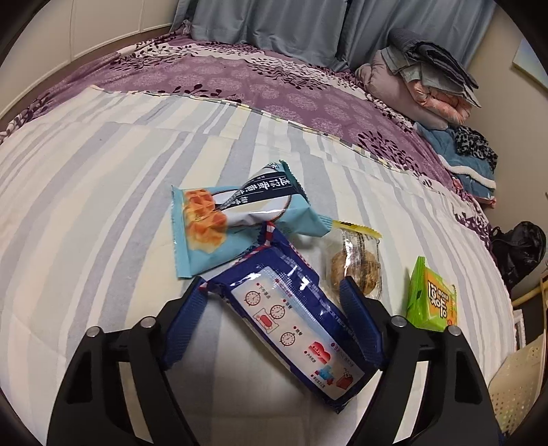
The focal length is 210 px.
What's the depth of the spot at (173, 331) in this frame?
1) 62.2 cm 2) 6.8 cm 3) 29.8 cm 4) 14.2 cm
2) 6.8 cm
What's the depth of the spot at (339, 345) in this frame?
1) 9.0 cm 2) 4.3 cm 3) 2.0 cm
1) 9.0 cm
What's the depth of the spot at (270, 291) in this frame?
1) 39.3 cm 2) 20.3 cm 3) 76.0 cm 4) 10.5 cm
4) 10.5 cm
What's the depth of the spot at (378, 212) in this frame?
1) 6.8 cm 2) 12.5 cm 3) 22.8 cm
3) 22.8 cm
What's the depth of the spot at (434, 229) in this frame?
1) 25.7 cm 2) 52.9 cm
1) 25.7 cm
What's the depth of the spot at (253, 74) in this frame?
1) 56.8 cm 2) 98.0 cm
1) 56.8 cm
